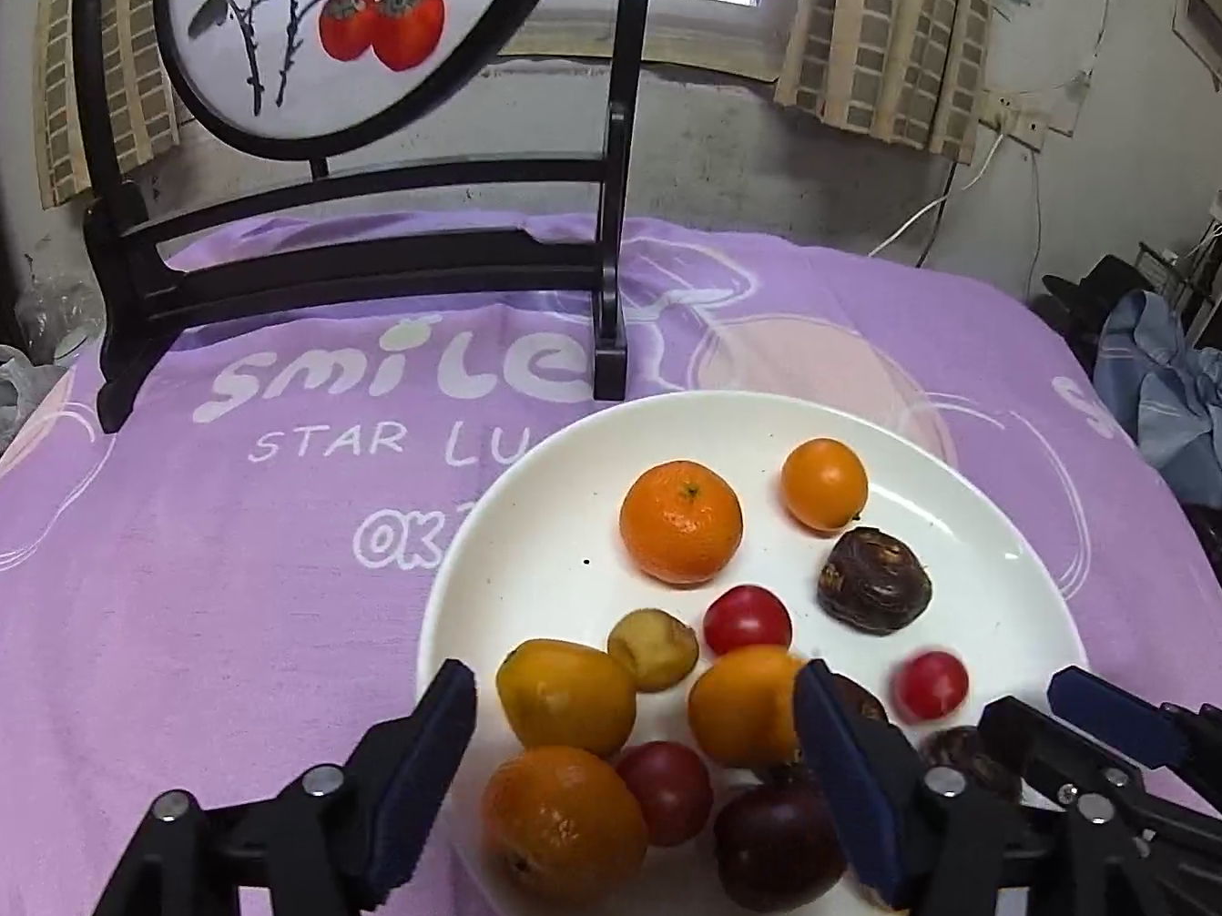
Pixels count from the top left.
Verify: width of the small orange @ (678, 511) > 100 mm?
No
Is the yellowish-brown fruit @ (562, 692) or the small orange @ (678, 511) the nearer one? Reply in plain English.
Between the small orange @ (678, 511) and the yellowish-brown fruit @ (562, 692), the nearer to the camera turns out to be the yellowish-brown fruit.
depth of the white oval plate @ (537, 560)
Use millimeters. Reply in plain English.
Seen from the camera, the white oval plate @ (537, 560) lies at a depth of 206 mm.
